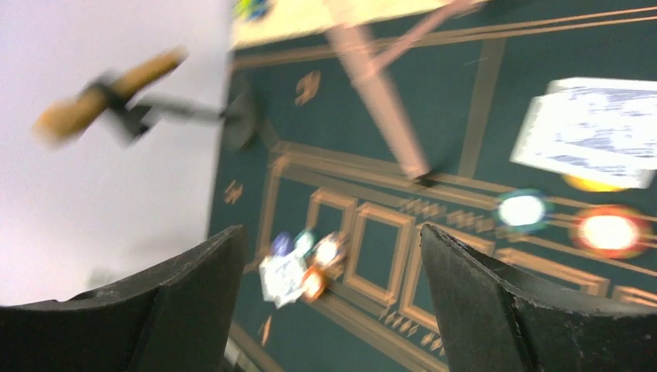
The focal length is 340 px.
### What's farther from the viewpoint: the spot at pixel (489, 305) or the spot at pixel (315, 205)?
spot at pixel (315, 205)

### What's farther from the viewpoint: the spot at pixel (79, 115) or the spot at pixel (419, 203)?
spot at pixel (79, 115)

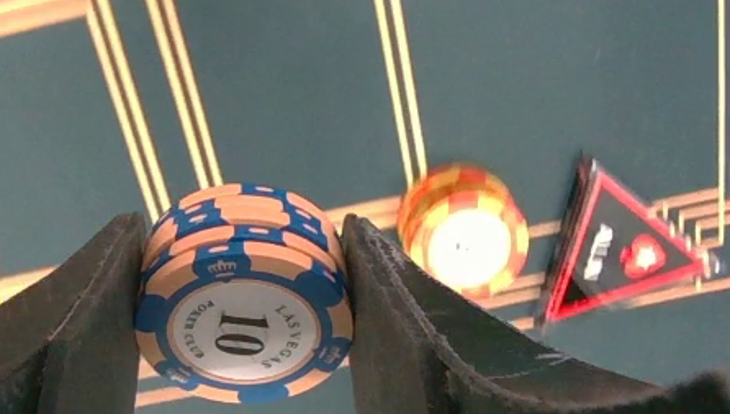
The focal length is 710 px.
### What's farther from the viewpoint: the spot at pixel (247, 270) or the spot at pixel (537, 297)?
spot at pixel (537, 297)

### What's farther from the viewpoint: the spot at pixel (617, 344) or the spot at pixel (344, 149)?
spot at pixel (617, 344)

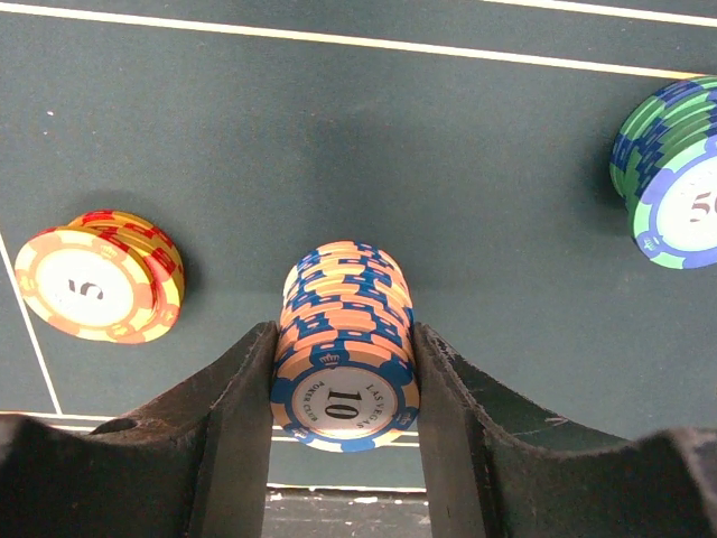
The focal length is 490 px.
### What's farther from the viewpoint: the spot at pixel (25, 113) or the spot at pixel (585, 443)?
spot at pixel (25, 113)

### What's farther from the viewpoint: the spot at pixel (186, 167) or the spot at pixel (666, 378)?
spot at pixel (666, 378)

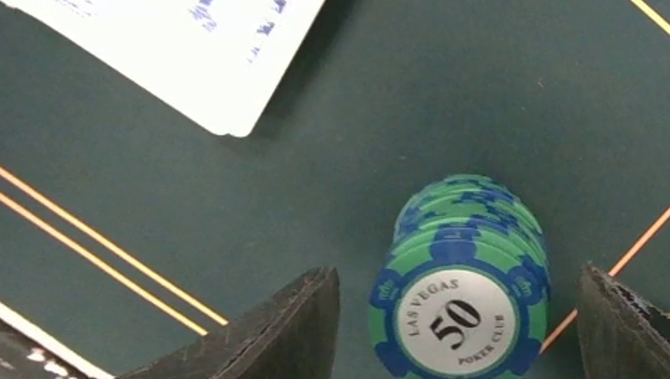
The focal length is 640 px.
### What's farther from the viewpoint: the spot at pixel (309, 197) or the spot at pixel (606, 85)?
spot at pixel (309, 197)

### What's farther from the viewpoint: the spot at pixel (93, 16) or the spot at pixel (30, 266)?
spot at pixel (30, 266)

